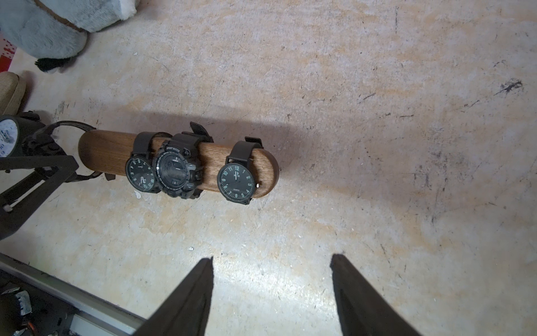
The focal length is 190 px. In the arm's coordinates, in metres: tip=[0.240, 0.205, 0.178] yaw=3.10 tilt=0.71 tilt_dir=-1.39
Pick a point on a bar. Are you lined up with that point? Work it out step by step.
Bar: at (115, 151)
Where the gripper would land, going straight down: (293, 234)
Offset right in the image ≈ -0.203 m
Offset up in the image ≈ 0.090 m
Image right, in the arm's axes = (cos(yaw), sin(yaw)) = (cos(3.10), sin(3.10)) = (-0.999, 0.042)
Image up, in the arm's axes = (-sin(yaw), cos(yaw)) = (-0.042, -0.999)
Move = offset right × image right + offset up × image up = -0.203 × (-0.999, 0.042) + 0.090 × (-0.042, -0.999) = (0.199, -0.098) m
New position = tip + move = (0.240, 0.205) + (0.199, -0.098) = (0.439, 0.107) m
Distance to move = √(0.199² + (-0.098)²) = 0.222 m
Lined up (within 0.02 m)? 0.222 ≥ 0.02, so no
